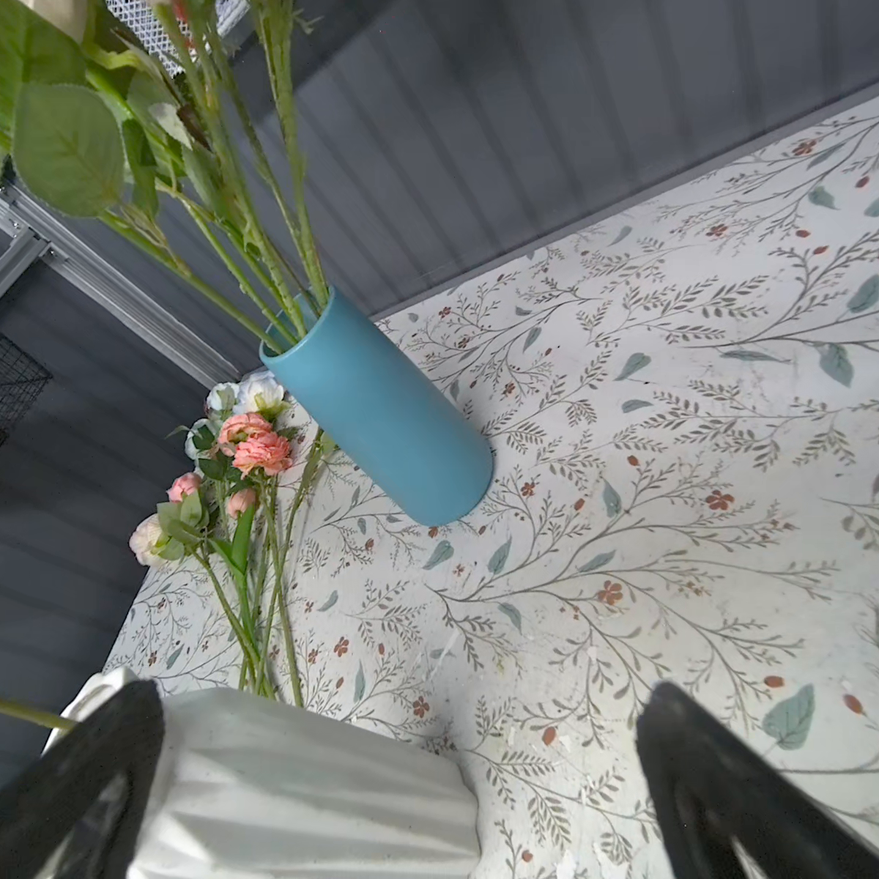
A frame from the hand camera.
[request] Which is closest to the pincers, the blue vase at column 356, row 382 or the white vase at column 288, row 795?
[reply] Closest is the white vase.
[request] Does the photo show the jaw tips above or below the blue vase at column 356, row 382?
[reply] The jaw tips appear below the blue vase at column 356, row 382 in the photo.
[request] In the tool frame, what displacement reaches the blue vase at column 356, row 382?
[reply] Move the gripper 2.8 cm left, 4.0 cm down and 25.8 cm forward.
